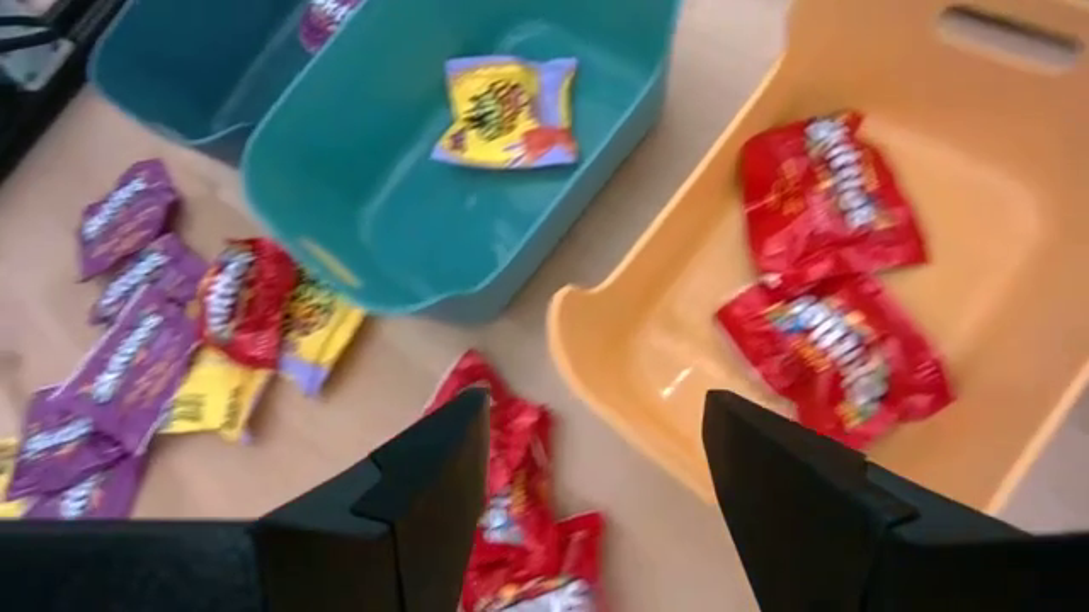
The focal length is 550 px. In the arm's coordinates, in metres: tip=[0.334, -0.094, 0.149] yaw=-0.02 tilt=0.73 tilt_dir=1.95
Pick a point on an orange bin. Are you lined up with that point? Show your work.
Orange bin: pixel (974, 107)
Spot straight below the gripper: (655, 435)
Error right in the image ≈ 0.132 m
Error up in the image ≈ 0.133 m
Image right, in the arm's axes = (cos(yaw), sin(yaw)) = (cos(-0.02), sin(-0.02)) = (1.000, -0.020)
Image up, in the arm's axes = (-sin(yaw), cos(yaw)) = (0.020, 1.000)
Move = error right × image right + error up × image up = 0.132 × (1.000, -0.020) + 0.133 × (0.020, 1.000) = (0.135, 0.130) m
New position = tip + move = (0.334, -0.094) + (0.135, 0.130) = (0.469, 0.036) m
Distance to move = √(0.135² + 0.130²) = 0.187 m
Lined up (within 0.02 m)? 0.187 ≥ 0.02, so no
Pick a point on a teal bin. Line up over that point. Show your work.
Teal bin: pixel (426, 235)
Spot straight below the gripper: (655, 435)
Error right in the image ≈ -0.132 m
Error up in the image ≈ 0.119 m
Image right, in the arm's axes = (cos(yaw), sin(yaw)) = (cos(-0.02), sin(-0.02)) = (1.000, -0.020)
Image up, in the arm's axes = (-sin(yaw), cos(yaw)) = (0.020, 1.000)
Move = error right × image right + error up × image up = -0.132 × (1.000, -0.020) + 0.119 × (0.020, 1.000) = (-0.130, 0.122) m
New position = tip + move = (0.334, -0.094) + (-0.130, 0.122) = (0.204, 0.028) m
Distance to move = √((-0.130)² + 0.122²) = 0.178 m
Lined up before moving (within 0.02 m)? 0.178 ≥ 0.02, so no
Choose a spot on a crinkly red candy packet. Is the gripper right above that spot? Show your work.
Crinkly red candy packet: pixel (516, 544)
Spot straight below the gripper: (655, 435)
Error right in the image ≈ -0.070 m
Error up in the image ≈ -0.042 m
Image right, in the arm's axes = (cos(yaw), sin(yaw)) = (cos(-0.02), sin(-0.02)) = (1.000, -0.020)
Image up, in the arm's axes = (-sin(yaw), cos(yaw)) = (0.020, 1.000)
Move = error right × image right + error up × image up = -0.070 × (1.000, -0.020) + (-0.042) × (0.020, 1.000) = (-0.071, -0.041) m
New position = tip + move = (0.334, -0.094) + (-0.071, -0.041) = (0.263, -0.135) m
Distance to move = √((-0.071)² + (-0.041)²) = 0.082 m
Lined up (within 0.02 m)? 0.082 ≥ 0.02, so no
